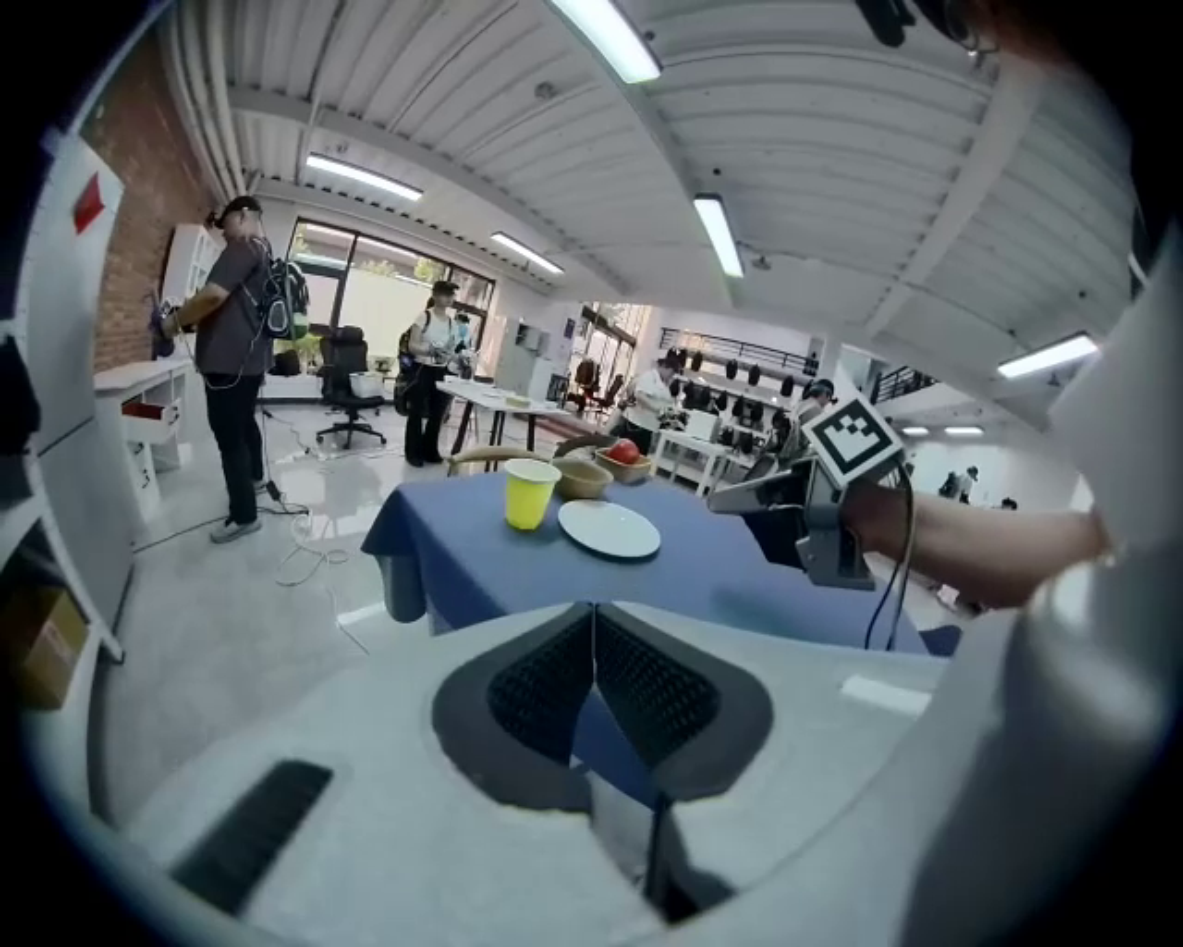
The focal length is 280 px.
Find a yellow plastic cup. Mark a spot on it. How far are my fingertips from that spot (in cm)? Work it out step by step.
Where the fingertips would meet: pixel (611, 597), depth ≈ 11.0 cm
Yellow plastic cup: pixel (529, 491), depth ≈ 33.3 cm
Ahead = object depth − fingertip depth = 33.3 − 11.0 = 22.3 cm
Right of the fingertips ≈ -8.5 cm
Down from the fingertips ≈ -2.6 cm
Total distance = √(ahead² + right² + down²) = √(22.3² + (-8.5)² + (-2.6)²) = 24.0 cm
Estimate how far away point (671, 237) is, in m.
2.581
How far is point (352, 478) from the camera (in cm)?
170.5
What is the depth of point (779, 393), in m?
3.047
